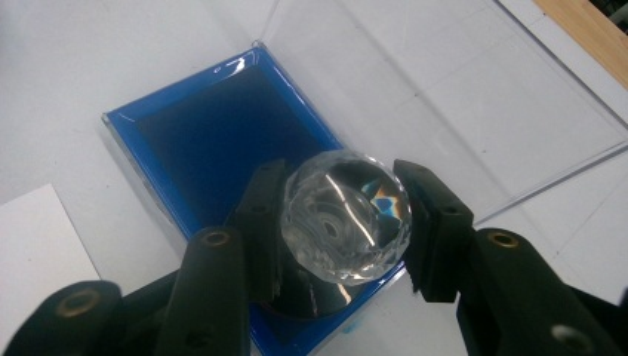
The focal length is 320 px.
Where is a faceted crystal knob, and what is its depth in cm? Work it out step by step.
Position in the image: (345, 214)
Opposite edges: (284, 209), (409, 225)
Size in the image = √((409 − 284)² + (225 − 209)²) = 126 px
Real size ≈ 3.3 cm
Distance = focal length × real size / size in the image = 320 × 3.3 / 126 = 8.4 cm
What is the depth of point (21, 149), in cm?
14.6
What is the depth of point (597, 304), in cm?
6.2
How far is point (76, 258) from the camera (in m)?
0.134
